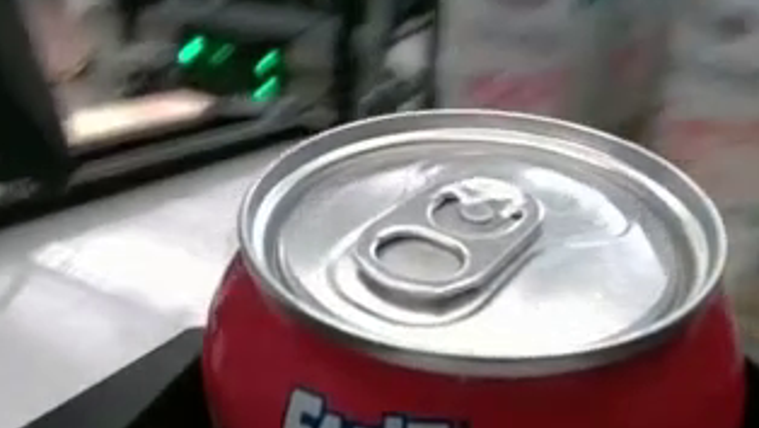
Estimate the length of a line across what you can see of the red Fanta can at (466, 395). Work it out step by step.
Actual span ≈ 5.9 cm
Edge pixels: (206, 395), (743, 395)
Apparent span = 743 - 206 = 537 px
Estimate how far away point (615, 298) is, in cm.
8.3
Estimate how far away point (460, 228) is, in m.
0.09
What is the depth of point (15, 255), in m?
0.45
